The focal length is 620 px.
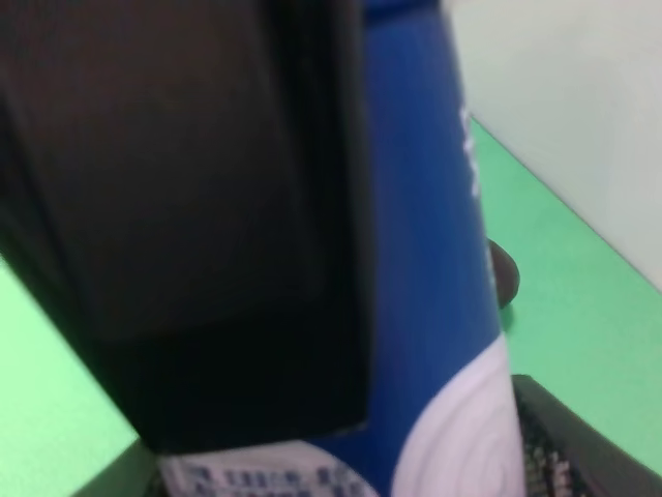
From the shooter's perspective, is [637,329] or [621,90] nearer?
[621,90]

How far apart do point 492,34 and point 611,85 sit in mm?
93

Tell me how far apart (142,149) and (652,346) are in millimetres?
482

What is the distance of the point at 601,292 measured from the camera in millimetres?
475

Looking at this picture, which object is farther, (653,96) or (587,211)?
(587,211)

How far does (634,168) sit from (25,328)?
15.56 inches

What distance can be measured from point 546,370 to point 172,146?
404mm

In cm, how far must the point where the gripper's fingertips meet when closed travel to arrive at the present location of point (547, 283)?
38.0

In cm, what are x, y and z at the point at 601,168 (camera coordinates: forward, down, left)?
(45.0, -6.0, -19.5)

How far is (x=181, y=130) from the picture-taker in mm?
60

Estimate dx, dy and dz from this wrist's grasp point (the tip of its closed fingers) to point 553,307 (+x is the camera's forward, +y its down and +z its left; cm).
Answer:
(33.4, 0.9, -15.8)

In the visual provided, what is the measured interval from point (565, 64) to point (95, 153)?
1.408 feet

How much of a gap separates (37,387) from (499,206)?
1.142 ft

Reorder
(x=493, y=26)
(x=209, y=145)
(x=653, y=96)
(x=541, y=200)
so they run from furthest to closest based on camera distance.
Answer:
1. (x=541, y=200)
2. (x=493, y=26)
3. (x=653, y=96)
4. (x=209, y=145)

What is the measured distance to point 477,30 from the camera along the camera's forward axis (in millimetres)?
464

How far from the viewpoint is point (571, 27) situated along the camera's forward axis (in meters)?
0.415

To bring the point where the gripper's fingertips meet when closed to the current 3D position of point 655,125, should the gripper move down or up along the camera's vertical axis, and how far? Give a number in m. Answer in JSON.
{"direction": "up", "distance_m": 0.113}

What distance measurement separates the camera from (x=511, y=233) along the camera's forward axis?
482 millimetres

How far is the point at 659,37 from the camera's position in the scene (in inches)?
14.98

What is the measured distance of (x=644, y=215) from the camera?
1.463 feet

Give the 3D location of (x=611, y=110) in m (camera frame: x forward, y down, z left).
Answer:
(0.422, -0.095, -0.190)

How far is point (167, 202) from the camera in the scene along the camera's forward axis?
0.062 m

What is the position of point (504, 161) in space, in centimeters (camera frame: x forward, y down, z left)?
(52.5, -7.7, -14.7)

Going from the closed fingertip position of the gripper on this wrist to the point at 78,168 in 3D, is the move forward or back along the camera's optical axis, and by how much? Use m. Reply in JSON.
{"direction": "back", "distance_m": 0.059}

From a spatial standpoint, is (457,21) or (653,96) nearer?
(653,96)

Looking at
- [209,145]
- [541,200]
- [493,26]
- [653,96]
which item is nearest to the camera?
[209,145]

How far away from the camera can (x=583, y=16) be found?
406 mm
